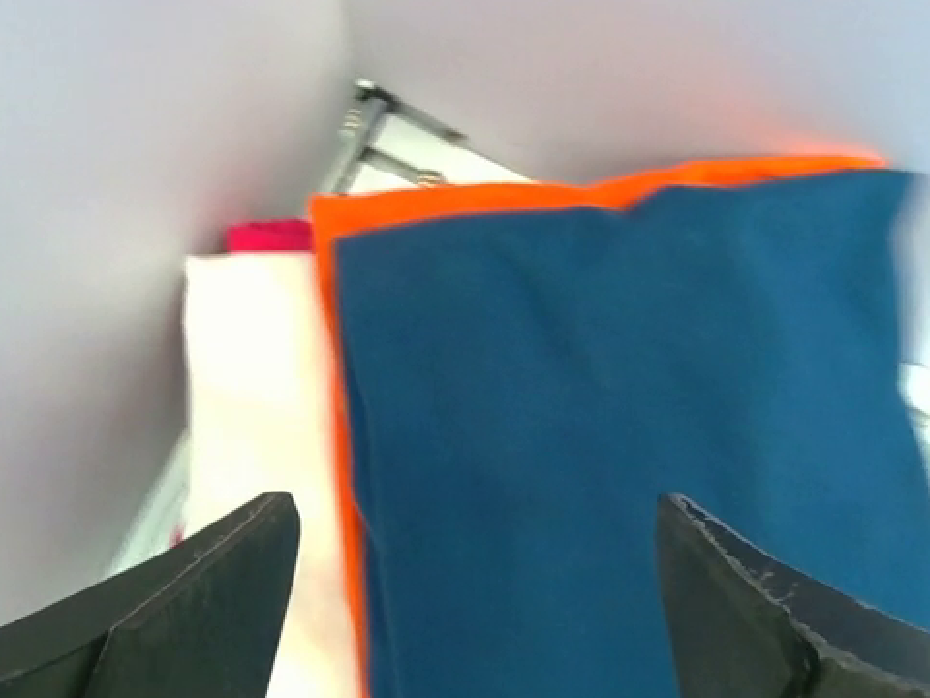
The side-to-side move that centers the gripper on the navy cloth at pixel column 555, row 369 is 2 cm to the right.
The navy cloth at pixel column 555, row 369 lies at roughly 27 cm from the camera.
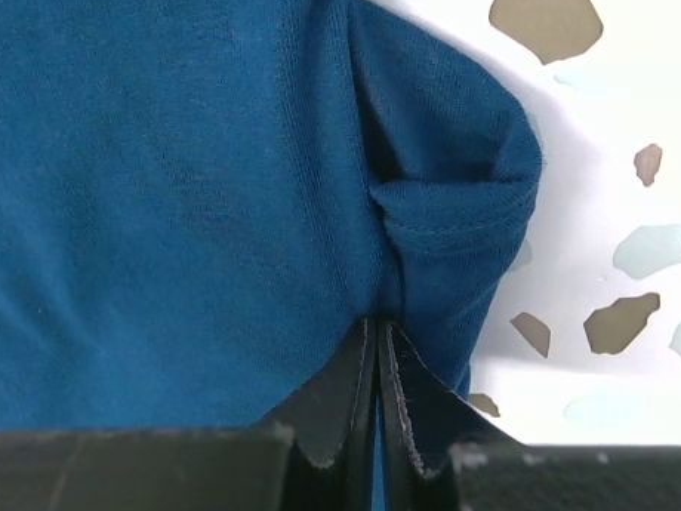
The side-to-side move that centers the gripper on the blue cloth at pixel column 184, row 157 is 4 cm to the left.
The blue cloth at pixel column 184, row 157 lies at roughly 13 cm from the camera.
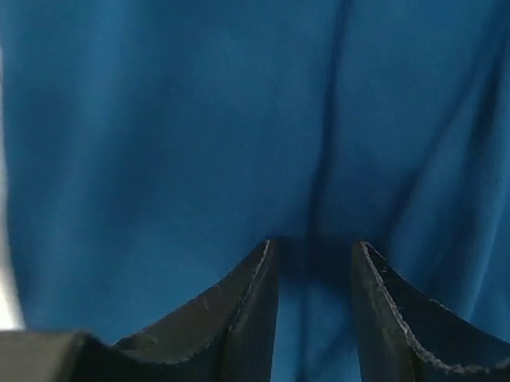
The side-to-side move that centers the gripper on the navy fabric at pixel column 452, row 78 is 4 cm to the right.
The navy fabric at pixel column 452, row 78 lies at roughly 12 cm from the camera.
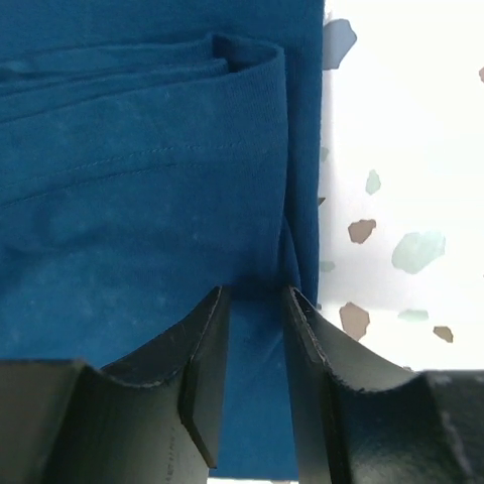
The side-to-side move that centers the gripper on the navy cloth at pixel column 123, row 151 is 5 cm to the left.
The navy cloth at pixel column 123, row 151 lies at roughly 14 cm from the camera.
